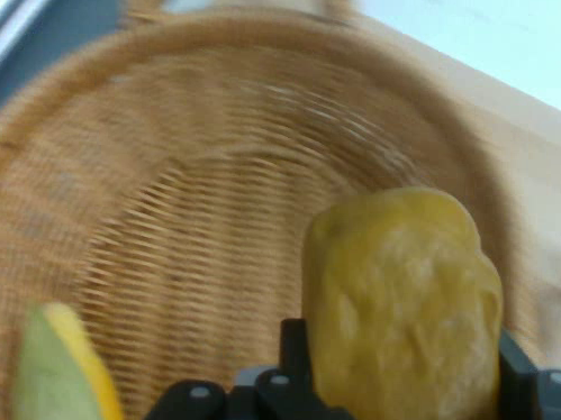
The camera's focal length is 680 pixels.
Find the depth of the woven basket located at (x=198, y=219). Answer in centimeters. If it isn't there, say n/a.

36.9 cm

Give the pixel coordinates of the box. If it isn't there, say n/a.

n/a

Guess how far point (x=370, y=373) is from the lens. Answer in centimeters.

14.4 cm

